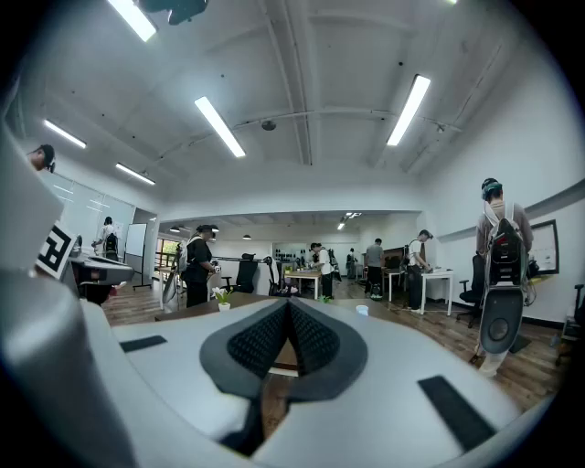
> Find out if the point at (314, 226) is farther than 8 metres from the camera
No.
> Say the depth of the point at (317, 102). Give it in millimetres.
Approximately 1723 millimetres.
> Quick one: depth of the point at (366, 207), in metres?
Approximately 2.773 metres.
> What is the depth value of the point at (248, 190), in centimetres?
Roughly 342.0 centimetres.
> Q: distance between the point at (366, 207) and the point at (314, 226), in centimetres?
Roughly 294.7 centimetres in a straight line.
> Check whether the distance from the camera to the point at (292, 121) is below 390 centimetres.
Yes.
